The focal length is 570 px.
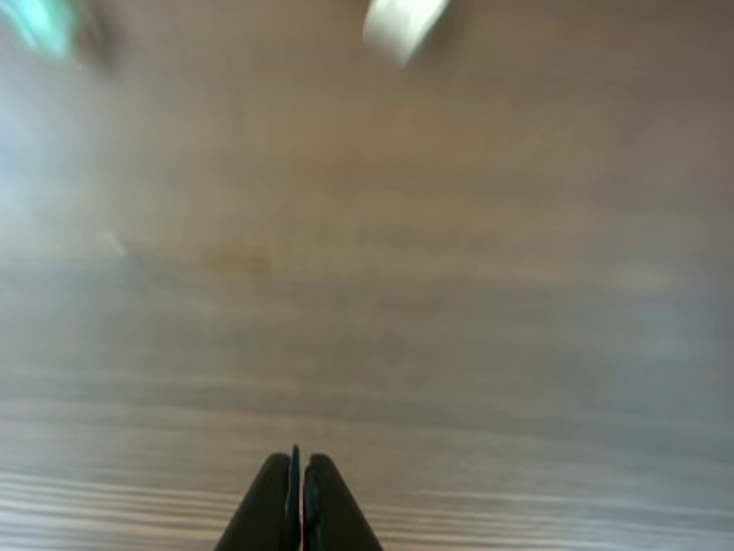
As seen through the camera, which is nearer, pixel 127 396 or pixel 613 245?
pixel 127 396

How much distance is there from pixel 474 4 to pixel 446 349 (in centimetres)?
18.0

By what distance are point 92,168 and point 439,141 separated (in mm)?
182

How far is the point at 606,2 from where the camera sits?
30.7 cm

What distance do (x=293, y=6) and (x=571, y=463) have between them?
0.29m

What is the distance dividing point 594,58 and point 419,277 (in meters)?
0.14

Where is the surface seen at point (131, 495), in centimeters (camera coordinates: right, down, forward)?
(-13.0, 12.1, 30.1)

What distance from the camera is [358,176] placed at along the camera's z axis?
0.983 feet

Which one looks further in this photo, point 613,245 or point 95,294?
point 613,245

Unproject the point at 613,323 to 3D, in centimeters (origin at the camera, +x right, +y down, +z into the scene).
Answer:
(13.1, 2.5, 32.2)

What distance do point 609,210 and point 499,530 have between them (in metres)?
0.18

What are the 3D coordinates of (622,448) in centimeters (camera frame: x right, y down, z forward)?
(13.8, 9.4, 32.9)

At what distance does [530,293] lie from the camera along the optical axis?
0.32 meters

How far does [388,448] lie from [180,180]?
0.596 feet

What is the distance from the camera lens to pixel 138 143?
0.935 ft

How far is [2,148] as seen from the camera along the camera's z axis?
10.90 inches

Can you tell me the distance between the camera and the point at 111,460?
0.978 feet

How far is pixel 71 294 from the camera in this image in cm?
28.8

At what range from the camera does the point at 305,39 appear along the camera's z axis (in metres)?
0.29

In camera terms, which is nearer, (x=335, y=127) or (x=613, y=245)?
(x=335, y=127)

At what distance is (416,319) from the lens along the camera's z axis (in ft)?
1.02
